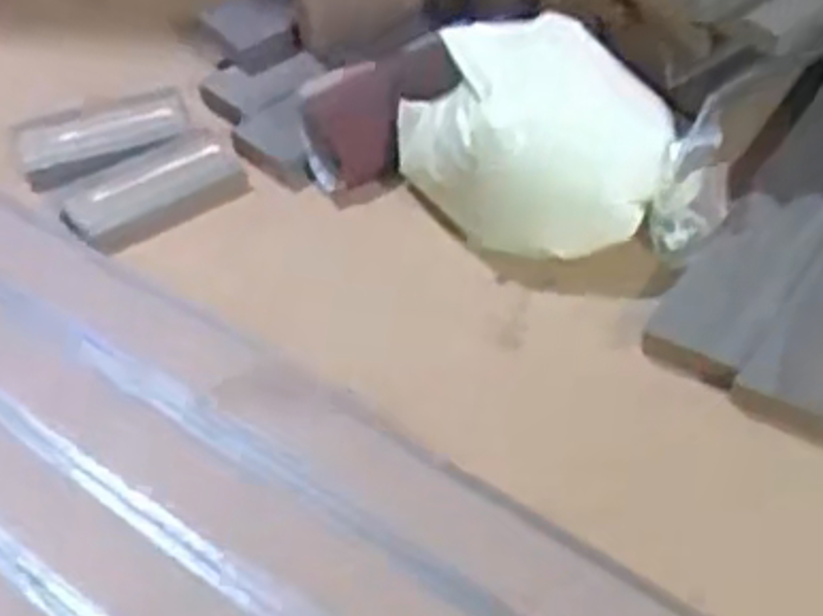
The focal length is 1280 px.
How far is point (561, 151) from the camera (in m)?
0.516
